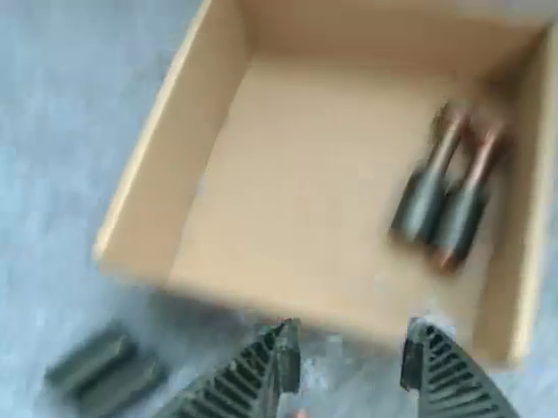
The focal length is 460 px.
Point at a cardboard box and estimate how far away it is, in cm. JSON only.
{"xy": [281, 144], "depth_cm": 22.8}
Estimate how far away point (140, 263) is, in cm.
19.0
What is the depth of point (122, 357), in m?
0.192
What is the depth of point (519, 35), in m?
0.205
